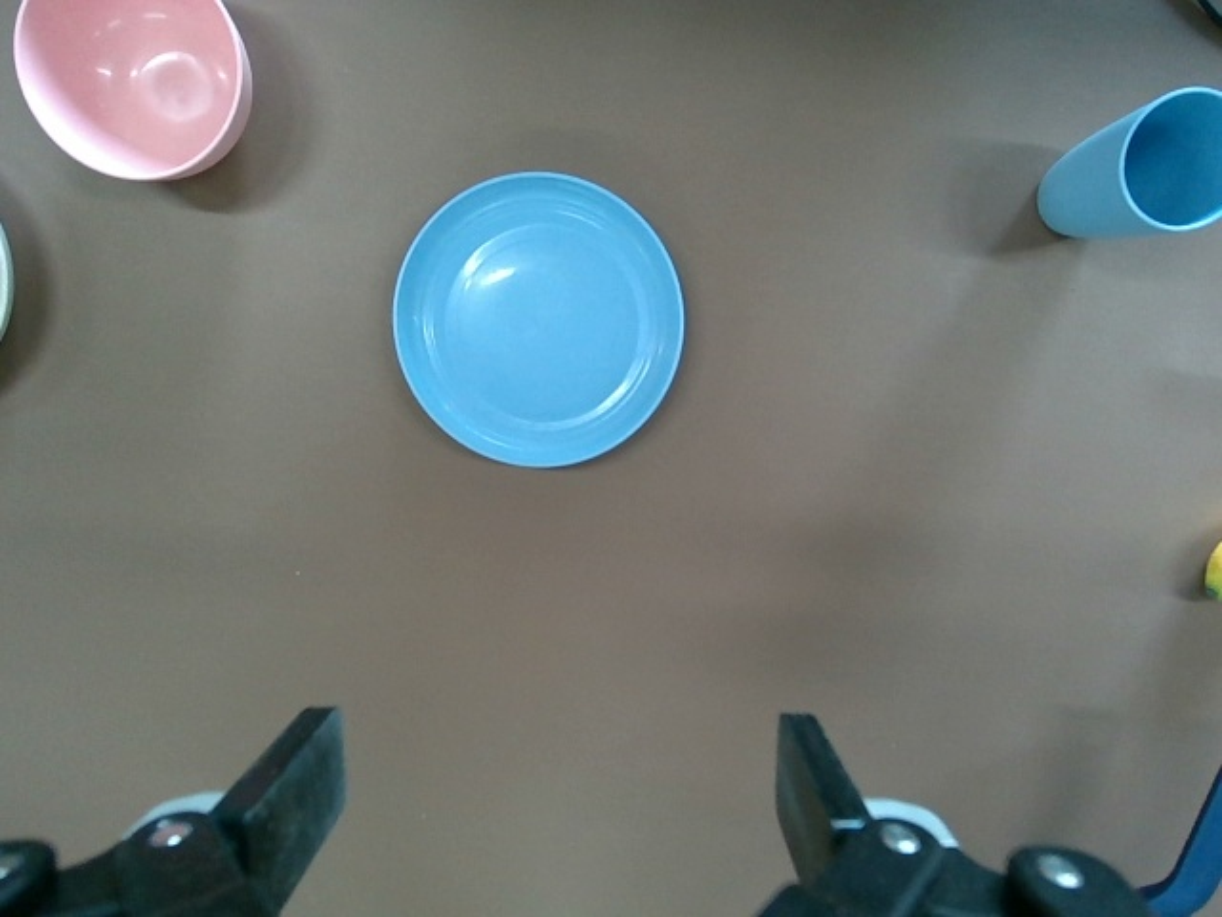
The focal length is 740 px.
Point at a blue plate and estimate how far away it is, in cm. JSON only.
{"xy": [537, 295], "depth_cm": 52.0}
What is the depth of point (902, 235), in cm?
52.4
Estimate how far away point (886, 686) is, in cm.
57.4
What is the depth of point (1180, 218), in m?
0.45
